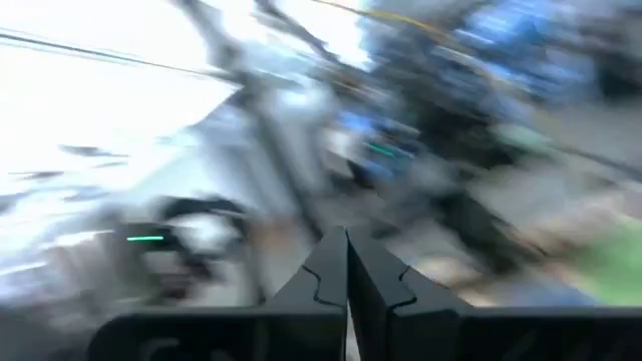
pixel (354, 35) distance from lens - 2.6 meters.
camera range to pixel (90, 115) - 2.9 meters.
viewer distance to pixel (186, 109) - 2.9 meters.
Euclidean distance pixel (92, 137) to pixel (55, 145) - 0.3 meters.
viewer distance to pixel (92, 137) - 2.9 meters.
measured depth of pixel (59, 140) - 2.8 meters.
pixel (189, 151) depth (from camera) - 2.8 meters.
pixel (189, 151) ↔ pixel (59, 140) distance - 1.2 meters.
